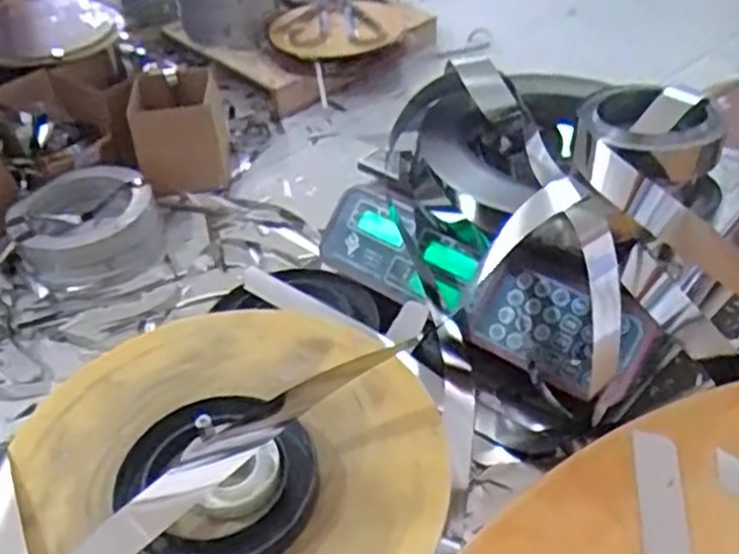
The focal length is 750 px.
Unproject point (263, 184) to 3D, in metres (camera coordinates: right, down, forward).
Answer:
(-0.299, -0.262, 2.126)

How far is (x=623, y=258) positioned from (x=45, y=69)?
1801 millimetres

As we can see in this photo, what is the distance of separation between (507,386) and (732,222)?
246 mm

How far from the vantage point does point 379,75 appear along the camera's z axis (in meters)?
2.515

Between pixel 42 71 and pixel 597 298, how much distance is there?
1851mm

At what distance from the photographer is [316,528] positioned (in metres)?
0.513

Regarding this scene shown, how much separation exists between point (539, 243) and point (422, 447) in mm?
206

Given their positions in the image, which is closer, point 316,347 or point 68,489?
point 68,489

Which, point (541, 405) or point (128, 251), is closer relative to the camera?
point (541, 405)

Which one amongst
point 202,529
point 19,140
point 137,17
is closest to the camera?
point 202,529

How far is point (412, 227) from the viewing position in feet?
2.375

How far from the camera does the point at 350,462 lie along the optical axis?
0.554 meters

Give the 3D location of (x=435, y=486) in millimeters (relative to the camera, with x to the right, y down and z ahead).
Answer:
(47, 148, 534)

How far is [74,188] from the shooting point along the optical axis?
6.376 feet

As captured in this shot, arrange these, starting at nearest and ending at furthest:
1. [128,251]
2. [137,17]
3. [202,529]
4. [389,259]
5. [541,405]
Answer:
[202,529]
[541,405]
[389,259]
[128,251]
[137,17]

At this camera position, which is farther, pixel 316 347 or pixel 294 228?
pixel 294 228

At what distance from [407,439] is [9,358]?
140.0cm

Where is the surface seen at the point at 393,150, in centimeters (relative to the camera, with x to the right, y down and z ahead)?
(2.3, -12.2, 72.9)

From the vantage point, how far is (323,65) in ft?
7.945

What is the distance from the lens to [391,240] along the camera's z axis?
0.732 metres

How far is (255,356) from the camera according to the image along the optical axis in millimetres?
653

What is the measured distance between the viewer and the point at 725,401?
55.2cm

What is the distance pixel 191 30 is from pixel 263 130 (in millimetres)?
654
